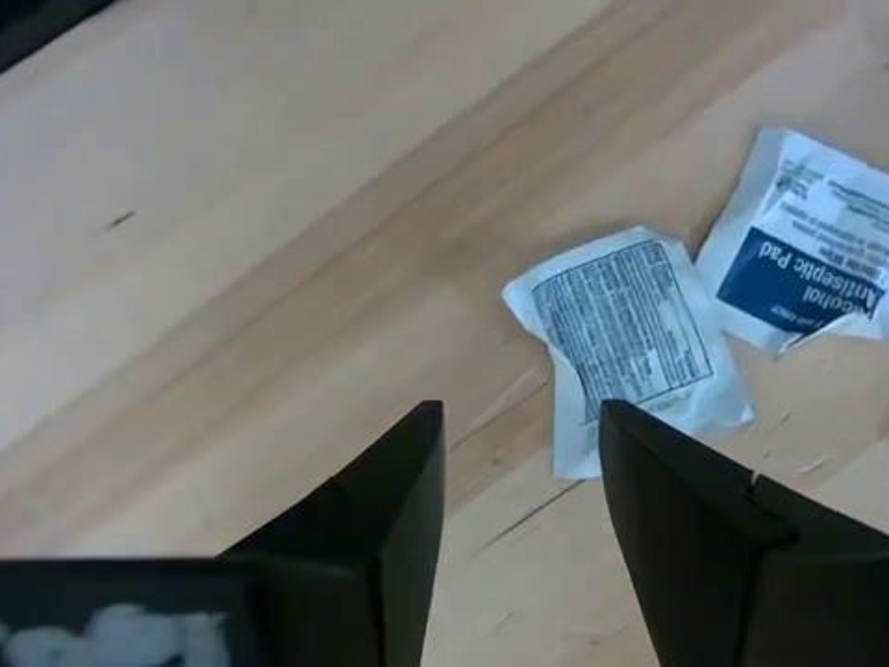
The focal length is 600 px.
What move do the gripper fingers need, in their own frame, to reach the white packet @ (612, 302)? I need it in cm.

right by 2.0 centimeters, then up by 1.3 centimeters, then forward by 3.7 centimeters

